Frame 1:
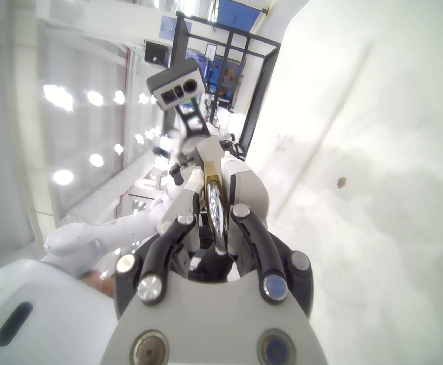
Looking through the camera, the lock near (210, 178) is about 11.4 centimeters away.
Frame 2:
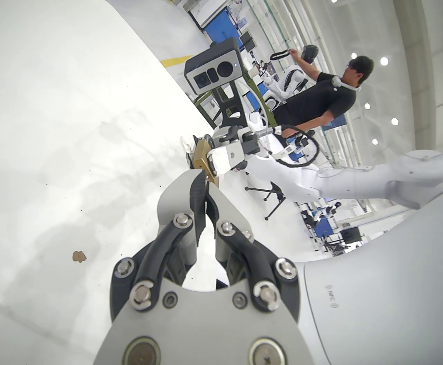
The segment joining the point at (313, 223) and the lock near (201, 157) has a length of 551.1 centimeters.
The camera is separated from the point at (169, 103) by 46.4 centimeters.
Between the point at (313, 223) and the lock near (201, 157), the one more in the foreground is the lock near (201, 157).
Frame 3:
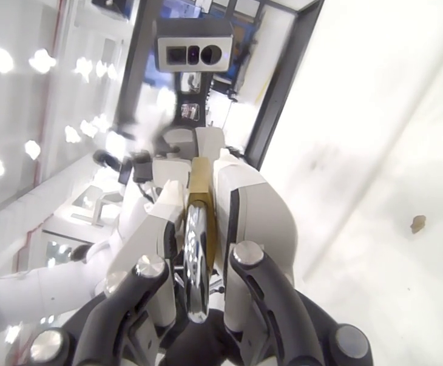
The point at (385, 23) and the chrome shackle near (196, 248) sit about 35.2 centimeters from each other.
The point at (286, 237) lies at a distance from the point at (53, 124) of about 608.6 centimeters.
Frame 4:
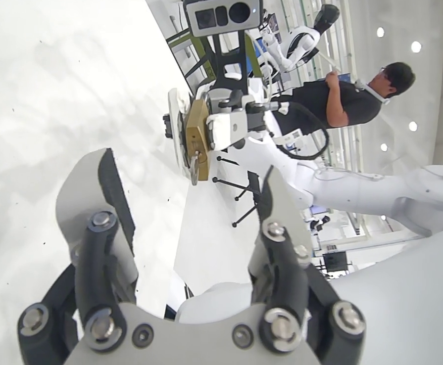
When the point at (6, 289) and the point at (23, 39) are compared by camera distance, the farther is the point at (23, 39).
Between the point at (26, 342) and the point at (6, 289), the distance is 14.0 centimeters.
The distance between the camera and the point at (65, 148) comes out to 22.8 centimeters.
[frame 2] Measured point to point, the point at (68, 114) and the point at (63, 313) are 24.2 centimeters apart.
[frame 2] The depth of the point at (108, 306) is 17.2 centimeters.
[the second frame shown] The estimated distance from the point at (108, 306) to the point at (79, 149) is 19.9 centimeters.
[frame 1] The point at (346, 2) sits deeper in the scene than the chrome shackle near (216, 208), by 12.2 centimeters.
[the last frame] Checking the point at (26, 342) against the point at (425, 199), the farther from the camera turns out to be the point at (425, 199).
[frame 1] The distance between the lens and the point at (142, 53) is 411.6 centimeters.
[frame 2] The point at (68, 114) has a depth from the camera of 22.2 centimeters.
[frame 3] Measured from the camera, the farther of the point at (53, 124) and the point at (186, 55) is the point at (53, 124).
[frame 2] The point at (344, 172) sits 44.6 centimeters from the camera.
